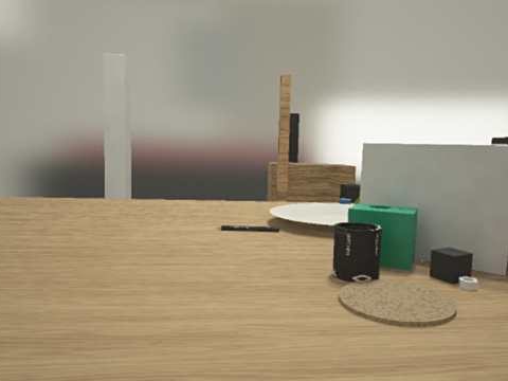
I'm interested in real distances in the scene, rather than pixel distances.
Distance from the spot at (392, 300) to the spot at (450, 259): 10.1 centimeters
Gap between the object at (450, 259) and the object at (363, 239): 5.7 centimeters
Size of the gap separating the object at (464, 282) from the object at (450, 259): 0.4 centimeters
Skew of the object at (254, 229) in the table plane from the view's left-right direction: 4°
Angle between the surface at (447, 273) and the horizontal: 90°
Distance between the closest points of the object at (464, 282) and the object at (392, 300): 3.7 centimeters
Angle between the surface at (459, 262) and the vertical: 0°
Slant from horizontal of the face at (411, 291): 0°
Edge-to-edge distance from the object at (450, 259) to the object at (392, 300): 4.1 centimeters
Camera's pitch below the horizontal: 6°
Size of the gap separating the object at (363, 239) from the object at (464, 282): 7.9 centimeters
